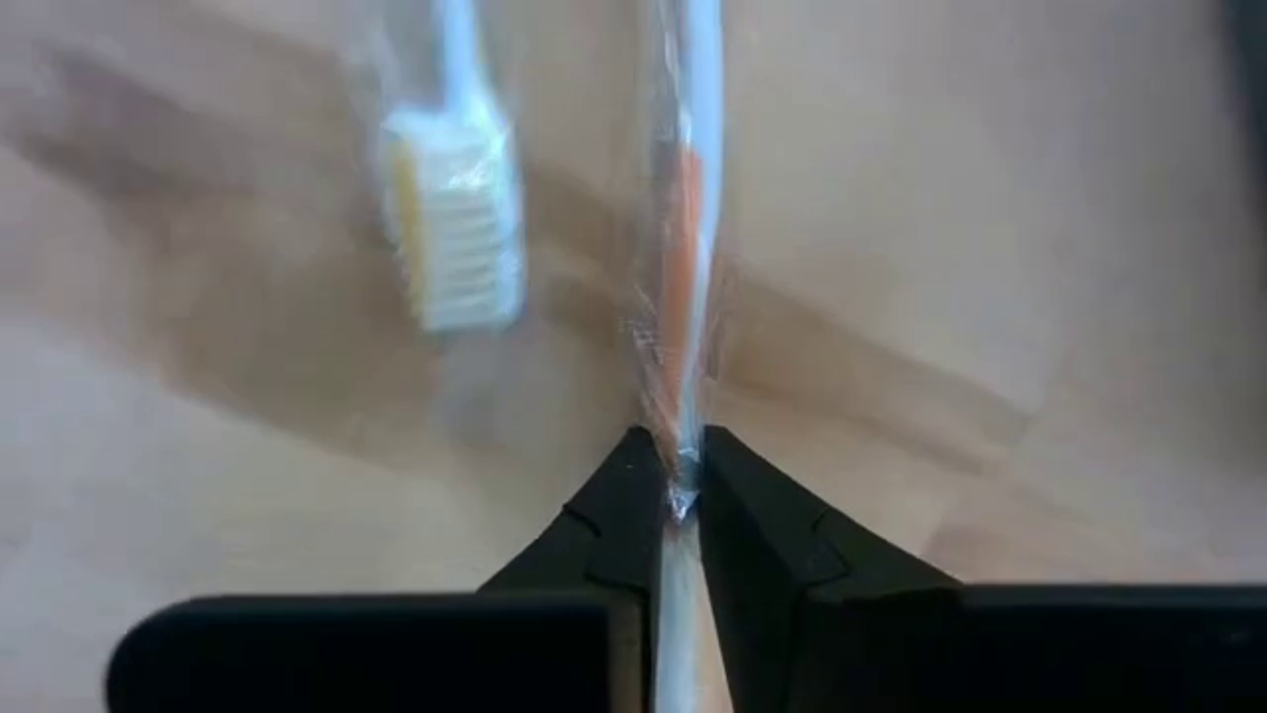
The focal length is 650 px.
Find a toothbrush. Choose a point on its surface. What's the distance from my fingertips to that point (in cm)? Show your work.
Where the fingertips would meet: pixel (693, 461), depth ≈ 10.9 cm
Toothbrush: pixel (446, 149), depth ≈ 8.9 cm
Ahead = object depth - fingertip depth = 8.9 - 10.9 = -2.0 cm
Right of the fingertips ≈ -3.6 cm
Down from the fingertips ≈ -4.6 cm
Total distance = √(ahead² + right² + down²) = √((-2.0)² + (-3.6)² + (-4.6)²) = 6.2 cm
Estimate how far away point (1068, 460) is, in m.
0.123
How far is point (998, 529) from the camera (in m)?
0.126
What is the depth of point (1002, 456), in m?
0.122
